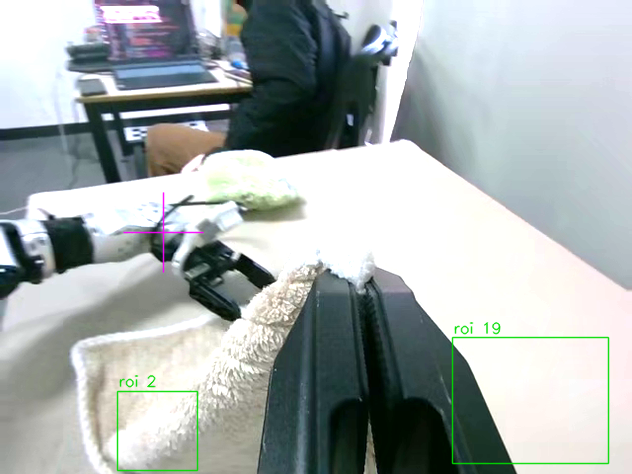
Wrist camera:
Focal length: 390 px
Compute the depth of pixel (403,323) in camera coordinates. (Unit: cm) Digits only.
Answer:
7.1
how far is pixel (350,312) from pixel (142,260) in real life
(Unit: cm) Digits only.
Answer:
48.5
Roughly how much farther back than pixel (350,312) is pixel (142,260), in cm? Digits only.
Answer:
43.0
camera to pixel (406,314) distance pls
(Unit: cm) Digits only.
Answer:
7.3
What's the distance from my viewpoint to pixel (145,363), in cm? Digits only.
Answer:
38.8
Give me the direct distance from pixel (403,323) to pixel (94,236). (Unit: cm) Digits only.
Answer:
41.4
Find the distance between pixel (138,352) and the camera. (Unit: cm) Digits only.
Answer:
39.7
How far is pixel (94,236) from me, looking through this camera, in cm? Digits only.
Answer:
40.6
